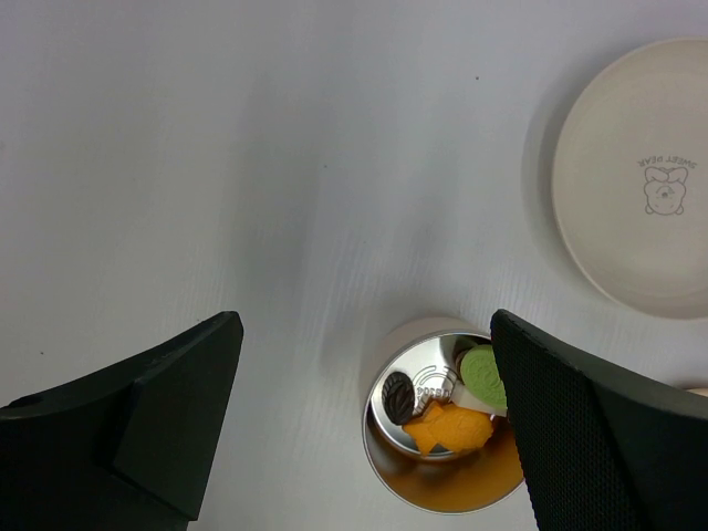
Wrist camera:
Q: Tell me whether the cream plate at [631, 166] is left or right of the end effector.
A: right
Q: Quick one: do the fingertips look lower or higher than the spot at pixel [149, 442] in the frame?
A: higher
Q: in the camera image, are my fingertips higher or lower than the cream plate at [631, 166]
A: lower
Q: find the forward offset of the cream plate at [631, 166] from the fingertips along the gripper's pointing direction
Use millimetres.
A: 181
